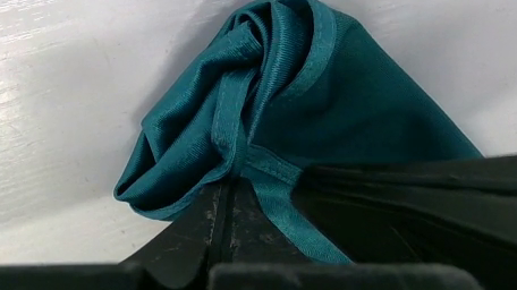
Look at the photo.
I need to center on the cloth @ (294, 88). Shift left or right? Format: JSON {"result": "right"}
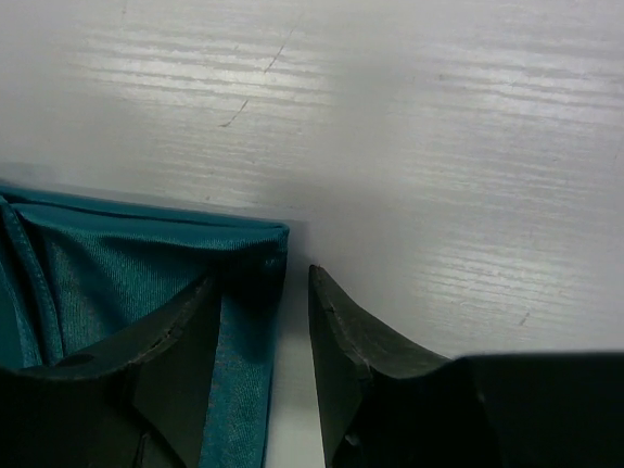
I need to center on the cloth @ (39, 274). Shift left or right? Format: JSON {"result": "left"}
